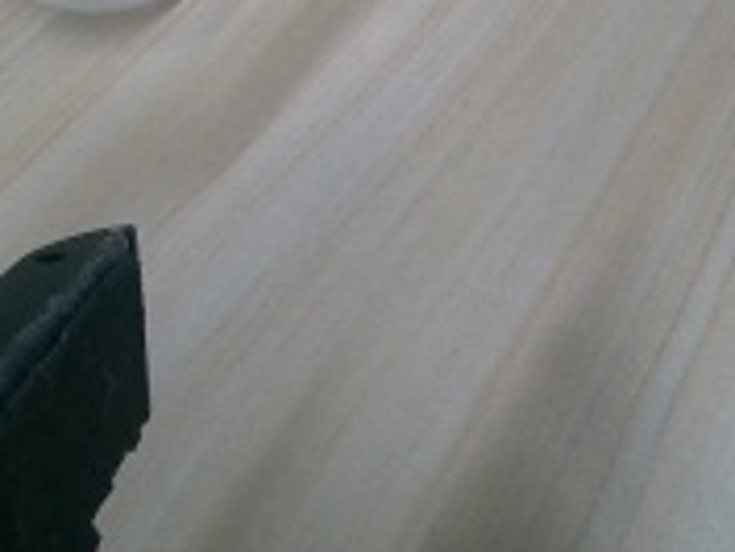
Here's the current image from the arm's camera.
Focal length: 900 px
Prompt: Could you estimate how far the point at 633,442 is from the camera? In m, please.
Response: 0.140 metres

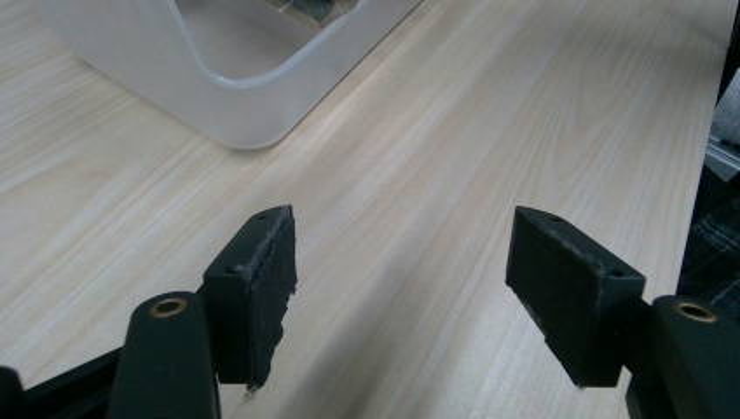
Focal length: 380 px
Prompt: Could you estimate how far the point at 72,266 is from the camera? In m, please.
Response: 0.147 metres

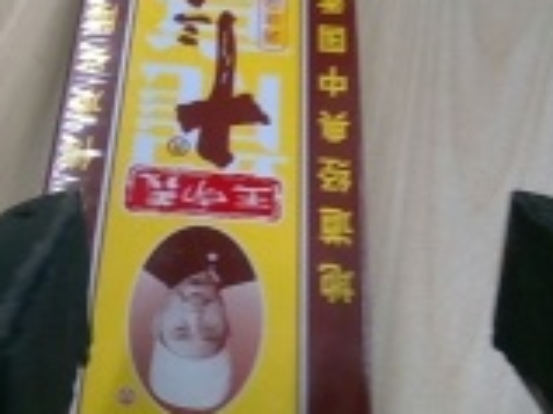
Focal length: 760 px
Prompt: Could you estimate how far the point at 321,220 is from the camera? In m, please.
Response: 0.138 metres

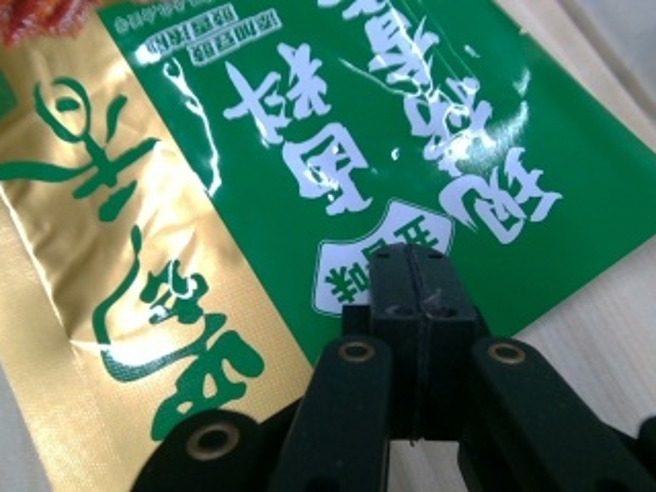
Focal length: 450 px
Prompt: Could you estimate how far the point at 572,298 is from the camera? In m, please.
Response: 0.112 metres

